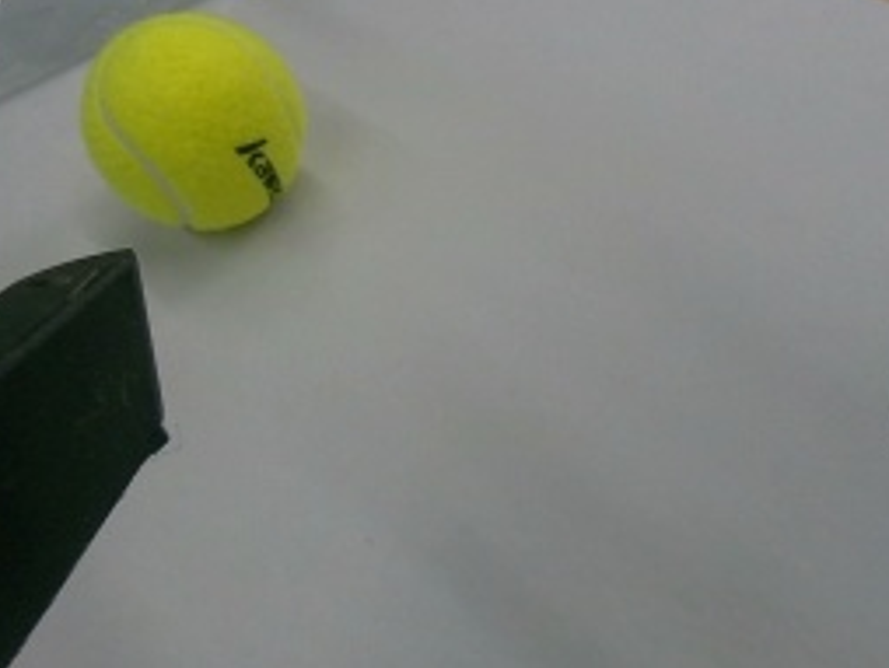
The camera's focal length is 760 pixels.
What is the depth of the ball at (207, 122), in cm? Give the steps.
True size: about 6.4 cm
Edge pixels: (82, 122), (306, 122)
Size in pixels = 306 - 82 = 224 px
Depth = focal length * true size / size in pixels = 760 * 6.4 / 224 = 21.7 cm
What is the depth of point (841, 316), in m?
0.225
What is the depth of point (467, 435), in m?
0.206
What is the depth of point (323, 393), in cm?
21.6
